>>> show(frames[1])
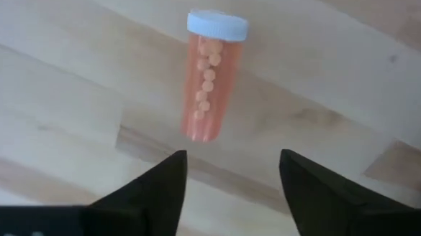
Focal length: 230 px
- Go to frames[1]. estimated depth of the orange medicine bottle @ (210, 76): 11 cm.
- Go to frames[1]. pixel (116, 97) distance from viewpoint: 14 cm.
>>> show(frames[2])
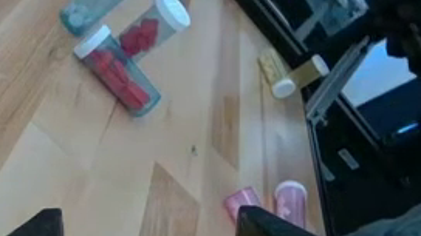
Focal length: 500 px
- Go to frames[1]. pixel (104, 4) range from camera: 12 cm.
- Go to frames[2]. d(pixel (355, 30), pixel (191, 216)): 51 cm.
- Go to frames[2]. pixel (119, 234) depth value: 26 cm.
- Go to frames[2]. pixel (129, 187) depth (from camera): 29 cm.
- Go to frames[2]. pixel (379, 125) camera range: 92 cm.
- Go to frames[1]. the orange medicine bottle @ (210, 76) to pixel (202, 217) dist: 13 cm.
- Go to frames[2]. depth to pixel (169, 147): 36 cm.
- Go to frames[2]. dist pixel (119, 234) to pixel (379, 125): 74 cm.
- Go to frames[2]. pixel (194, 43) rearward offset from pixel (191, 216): 18 cm.
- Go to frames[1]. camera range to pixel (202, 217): 19 cm.
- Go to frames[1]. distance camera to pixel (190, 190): 18 cm.
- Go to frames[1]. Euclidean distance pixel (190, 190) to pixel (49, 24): 14 cm.
